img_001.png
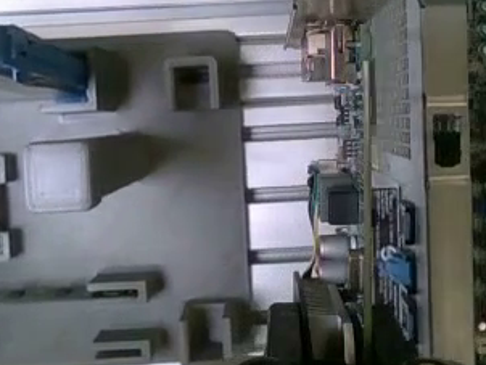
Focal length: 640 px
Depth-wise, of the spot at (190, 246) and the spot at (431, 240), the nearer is the spot at (431, 240).
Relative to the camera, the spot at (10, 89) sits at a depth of 32.2 cm.
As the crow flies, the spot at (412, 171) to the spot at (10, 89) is 20.1 cm.
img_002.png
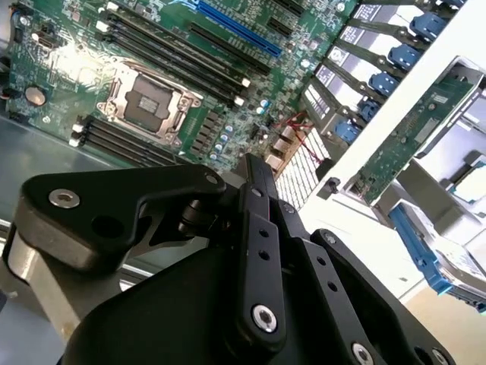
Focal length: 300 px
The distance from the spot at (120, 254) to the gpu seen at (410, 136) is 32.6 cm.
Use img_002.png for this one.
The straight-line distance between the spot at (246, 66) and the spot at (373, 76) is 14.4 cm.
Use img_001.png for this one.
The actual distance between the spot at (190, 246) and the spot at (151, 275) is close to 2.9 cm.
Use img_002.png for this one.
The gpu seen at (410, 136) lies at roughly 31.3 cm from the camera.
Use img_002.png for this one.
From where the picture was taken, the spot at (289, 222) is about 11.4 cm away.
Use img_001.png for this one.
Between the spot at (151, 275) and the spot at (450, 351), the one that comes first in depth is the spot at (450, 351).
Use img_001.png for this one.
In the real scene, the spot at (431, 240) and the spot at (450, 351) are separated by 4.2 cm, point to point.
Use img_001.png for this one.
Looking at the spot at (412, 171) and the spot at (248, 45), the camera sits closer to the spot at (412, 171).
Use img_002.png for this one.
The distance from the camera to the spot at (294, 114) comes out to 33.4 cm.
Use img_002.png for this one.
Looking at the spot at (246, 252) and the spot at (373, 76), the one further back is the spot at (373, 76).
